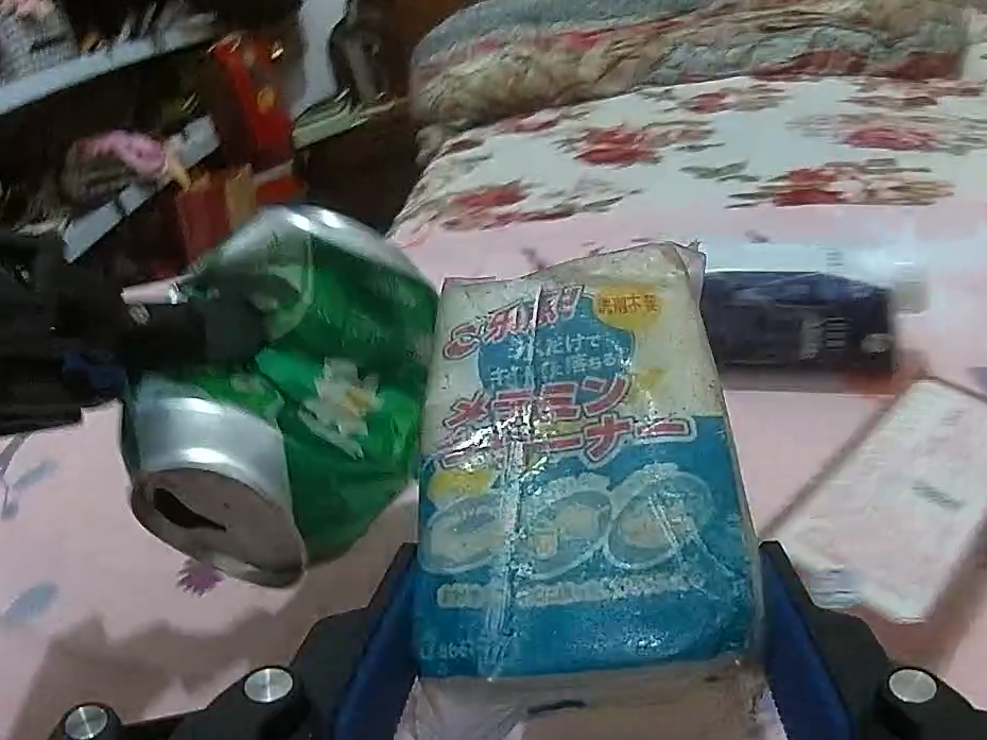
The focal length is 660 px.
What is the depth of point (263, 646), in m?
0.20
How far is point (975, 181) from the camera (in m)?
0.64
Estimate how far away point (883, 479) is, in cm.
18.9
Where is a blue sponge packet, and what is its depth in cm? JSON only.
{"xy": [579, 466], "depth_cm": 10.6}
